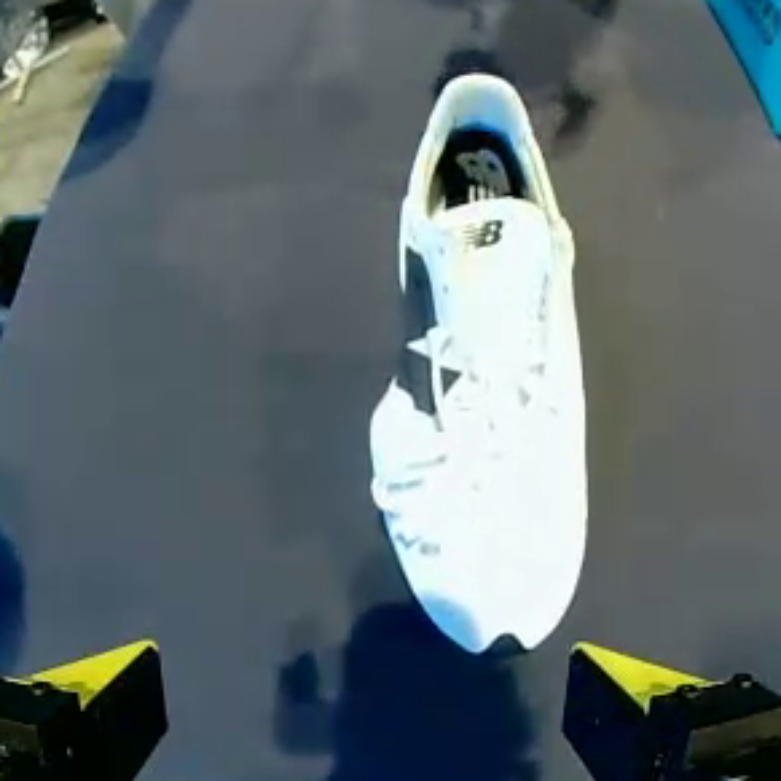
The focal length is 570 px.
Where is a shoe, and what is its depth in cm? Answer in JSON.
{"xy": [481, 406], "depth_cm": 24.0}
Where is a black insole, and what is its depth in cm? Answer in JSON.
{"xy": [476, 165], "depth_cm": 31.3}
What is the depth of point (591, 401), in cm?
31.6
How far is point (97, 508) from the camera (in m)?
0.332
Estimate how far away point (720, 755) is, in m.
0.061
